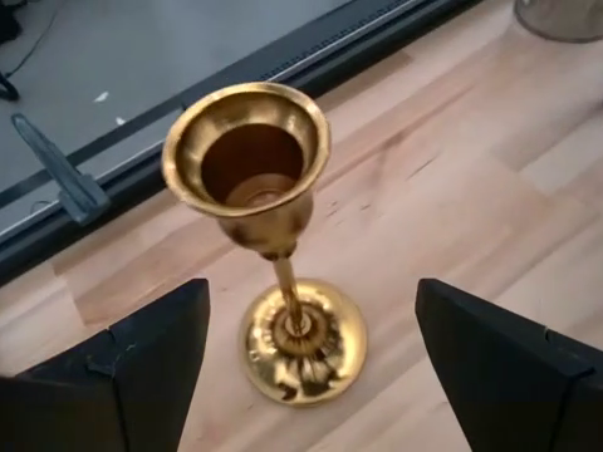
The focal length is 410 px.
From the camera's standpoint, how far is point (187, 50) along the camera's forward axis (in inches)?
65.91

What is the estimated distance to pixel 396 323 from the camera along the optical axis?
0.218 meters

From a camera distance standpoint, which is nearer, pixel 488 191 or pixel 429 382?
pixel 429 382

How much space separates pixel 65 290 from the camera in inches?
9.35

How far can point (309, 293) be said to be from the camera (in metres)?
0.222

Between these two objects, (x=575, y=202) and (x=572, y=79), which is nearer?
(x=575, y=202)

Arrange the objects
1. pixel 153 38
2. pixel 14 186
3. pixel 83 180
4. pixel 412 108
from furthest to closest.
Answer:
pixel 153 38
pixel 14 186
pixel 412 108
pixel 83 180

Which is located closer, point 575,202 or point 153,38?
point 575,202

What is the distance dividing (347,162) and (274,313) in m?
0.114

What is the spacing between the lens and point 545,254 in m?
0.232

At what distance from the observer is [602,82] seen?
0.959ft

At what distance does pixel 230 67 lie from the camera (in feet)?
5.249

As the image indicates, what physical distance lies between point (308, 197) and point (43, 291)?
227 mm

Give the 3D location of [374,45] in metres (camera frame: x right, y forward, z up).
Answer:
(0.054, 0.303, 0.133)

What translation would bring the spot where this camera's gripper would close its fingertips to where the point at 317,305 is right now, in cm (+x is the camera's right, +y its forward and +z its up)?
(0.4, 10.7, -2.2)

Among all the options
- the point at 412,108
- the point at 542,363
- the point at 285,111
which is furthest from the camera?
the point at 412,108

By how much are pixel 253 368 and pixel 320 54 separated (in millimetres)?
222

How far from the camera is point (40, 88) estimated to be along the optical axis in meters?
1.620

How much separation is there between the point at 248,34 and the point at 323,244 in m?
1.690

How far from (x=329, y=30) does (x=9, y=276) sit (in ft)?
5.579

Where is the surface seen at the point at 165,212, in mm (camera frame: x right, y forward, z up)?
(-89, 261, 9)

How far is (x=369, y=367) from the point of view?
208mm

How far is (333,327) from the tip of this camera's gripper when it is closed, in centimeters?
10.7

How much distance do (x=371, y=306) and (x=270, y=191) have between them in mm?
139

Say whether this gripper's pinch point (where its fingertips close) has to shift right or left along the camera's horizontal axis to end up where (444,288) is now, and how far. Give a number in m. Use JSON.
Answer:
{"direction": "right", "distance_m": 0.029}

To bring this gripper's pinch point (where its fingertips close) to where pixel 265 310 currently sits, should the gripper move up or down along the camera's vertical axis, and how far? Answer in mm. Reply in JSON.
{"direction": "down", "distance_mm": 26}

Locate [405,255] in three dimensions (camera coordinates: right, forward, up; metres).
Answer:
(0.059, 0.237, -0.017)
